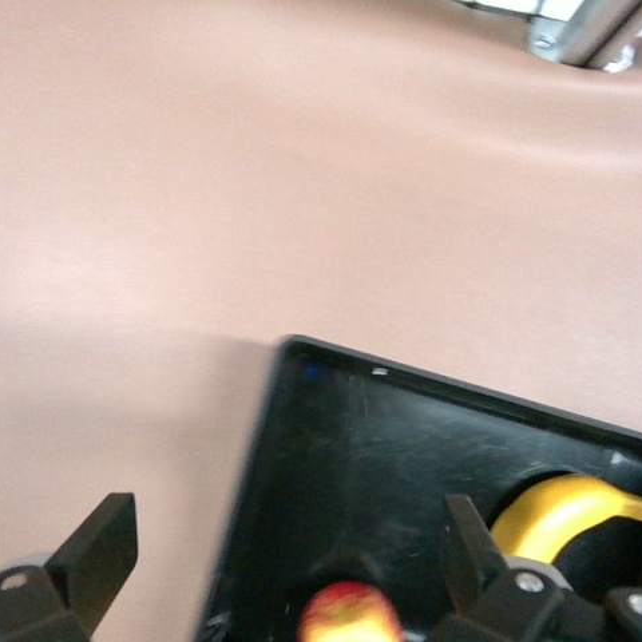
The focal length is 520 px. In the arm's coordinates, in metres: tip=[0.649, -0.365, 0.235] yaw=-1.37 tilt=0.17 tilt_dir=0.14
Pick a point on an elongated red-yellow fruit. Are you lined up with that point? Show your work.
Elongated red-yellow fruit: at (351, 611)
Spot straight below the gripper: (306, 433)
Offset right in the image ≈ 0.028 m
Offset up in the image ≈ -0.111 m
Image right, in the arm's axes = (cos(yaw), sin(yaw)) = (cos(-1.37), sin(-1.37)) = (0.199, -0.980)
Image up, in the arm's axes = (-sin(yaw), cos(yaw)) = (0.980, 0.199)
Move = offset right · image right + offset up · image up = 0.028 · (0.199, -0.980) + (-0.111) · (0.980, 0.199) = (-0.103, -0.050) m
New position = tip + move = (0.649, -0.365) + (-0.103, -0.050) = (0.546, -0.415) m
Distance to move = √((-0.103)² + (-0.050)²) = 0.114 m
Lined up (within 0.02 m)? 0.114 ≥ 0.02, so no
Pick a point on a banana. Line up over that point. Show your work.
Banana: at (567, 504)
Spot straight below the gripper: (306, 433)
Offset right in the image ≈ 0.186 m
Offset up in the image ≈ -0.051 m
Image right, in the arm's axes = (cos(yaw), sin(yaw)) = (cos(-1.37), sin(-1.37)) = (0.199, -0.980)
Image up, in the arm's axes = (-sin(yaw), cos(yaw)) = (0.980, 0.199)
Move = offset right · image right + offset up · image up = 0.186 · (0.199, -0.980) + (-0.051) · (0.980, 0.199) = (-0.013, -0.192) m
New position = tip + move = (0.649, -0.365) + (-0.013, -0.192) = (0.636, -0.557) m
Distance to move = √((-0.013)² + (-0.192)²) = 0.192 m
Lined up already (within 0.02 m)? 0.192 ≥ 0.02, so no
